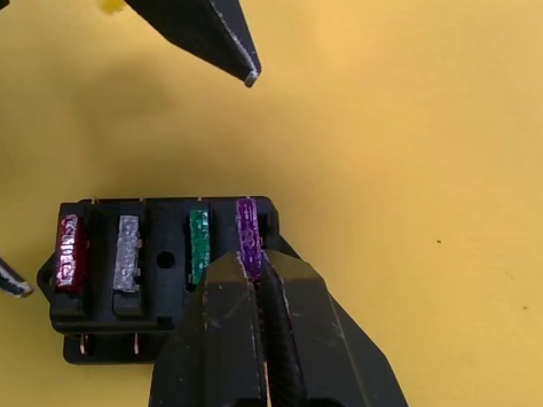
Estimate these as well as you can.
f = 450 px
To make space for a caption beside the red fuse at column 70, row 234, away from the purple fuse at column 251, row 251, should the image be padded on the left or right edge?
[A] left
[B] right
A

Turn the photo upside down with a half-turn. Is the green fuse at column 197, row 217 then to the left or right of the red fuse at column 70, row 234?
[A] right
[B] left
B

